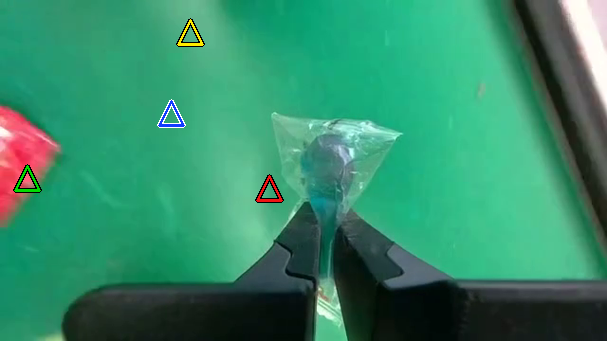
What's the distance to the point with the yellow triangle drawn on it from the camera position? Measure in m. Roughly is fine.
It's 0.22 m away.
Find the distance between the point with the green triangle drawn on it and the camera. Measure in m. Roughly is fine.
Approximately 0.23 m.
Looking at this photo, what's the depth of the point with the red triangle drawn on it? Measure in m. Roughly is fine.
Around 0.22 m.
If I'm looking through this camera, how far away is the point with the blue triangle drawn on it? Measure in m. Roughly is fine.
It's about 0.22 m away.
